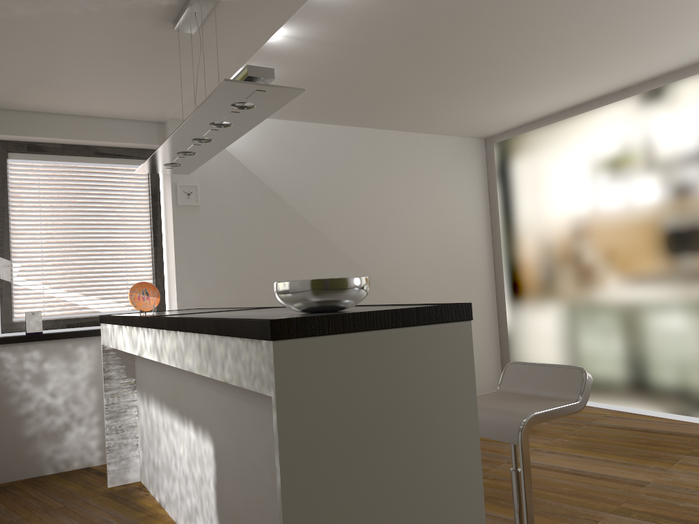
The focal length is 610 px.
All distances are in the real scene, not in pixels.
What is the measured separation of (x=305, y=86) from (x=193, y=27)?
1469 millimetres

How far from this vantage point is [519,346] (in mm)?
6244

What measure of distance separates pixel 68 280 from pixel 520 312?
424cm

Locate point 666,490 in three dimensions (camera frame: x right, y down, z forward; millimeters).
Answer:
(1728, 1244, 3299)

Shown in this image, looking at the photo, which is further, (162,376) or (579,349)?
(579,349)

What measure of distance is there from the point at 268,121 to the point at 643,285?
3480 millimetres

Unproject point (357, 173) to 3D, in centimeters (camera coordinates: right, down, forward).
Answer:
(7, -84, 576)

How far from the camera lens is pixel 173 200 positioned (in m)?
4.87

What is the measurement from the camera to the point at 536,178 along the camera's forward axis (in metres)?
5.98

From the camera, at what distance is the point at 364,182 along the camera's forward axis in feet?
19.0

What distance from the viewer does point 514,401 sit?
2.27 m

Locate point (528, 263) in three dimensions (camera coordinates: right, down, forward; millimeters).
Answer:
(1801, 10, 6107)

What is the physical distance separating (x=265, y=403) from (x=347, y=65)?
282 cm

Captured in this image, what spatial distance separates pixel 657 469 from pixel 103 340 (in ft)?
11.7

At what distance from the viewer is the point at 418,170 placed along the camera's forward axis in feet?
20.1

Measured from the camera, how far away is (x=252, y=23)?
10.7 feet

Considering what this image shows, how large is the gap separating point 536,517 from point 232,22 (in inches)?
119

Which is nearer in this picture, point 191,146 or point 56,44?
point 191,146

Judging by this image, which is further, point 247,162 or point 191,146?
point 247,162

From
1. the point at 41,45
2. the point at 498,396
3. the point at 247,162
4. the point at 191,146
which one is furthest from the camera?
the point at 247,162

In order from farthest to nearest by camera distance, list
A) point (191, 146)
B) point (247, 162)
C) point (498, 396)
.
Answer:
point (247, 162) > point (191, 146) > point (498, 396)

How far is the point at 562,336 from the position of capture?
5.76 meters

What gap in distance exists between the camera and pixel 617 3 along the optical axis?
11.5 feet
